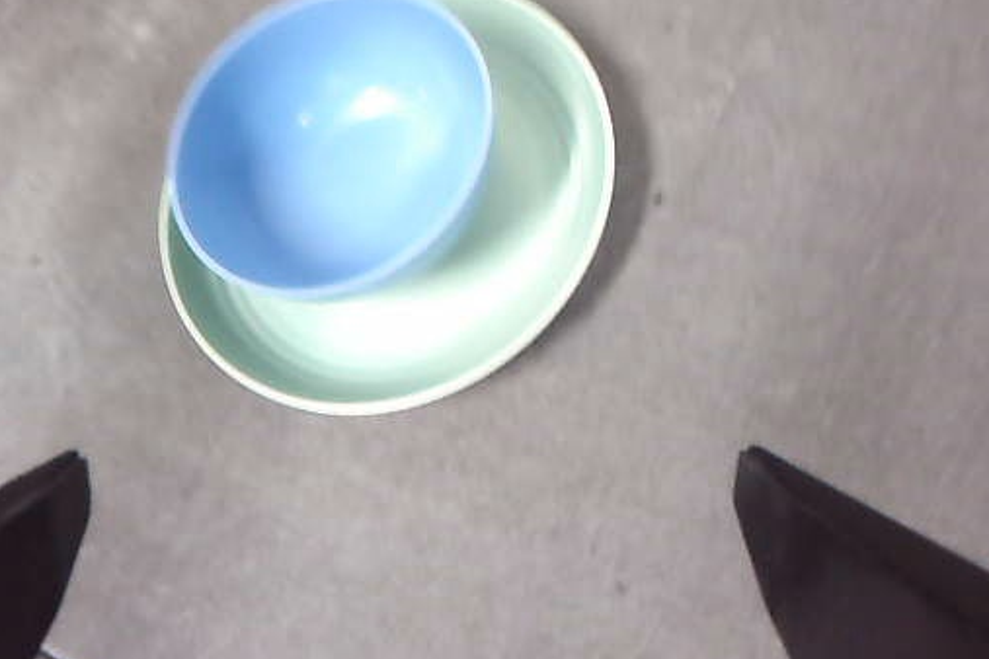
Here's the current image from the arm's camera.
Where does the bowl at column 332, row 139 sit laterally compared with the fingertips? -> left: 37 millimeters
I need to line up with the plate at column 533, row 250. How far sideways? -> right: 49 millimeters
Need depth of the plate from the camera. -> about 358 millimeters
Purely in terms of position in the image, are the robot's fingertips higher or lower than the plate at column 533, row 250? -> lower
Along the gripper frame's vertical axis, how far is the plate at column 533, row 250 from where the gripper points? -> down: 51 millimeters
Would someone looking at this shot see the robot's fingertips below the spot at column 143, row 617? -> no
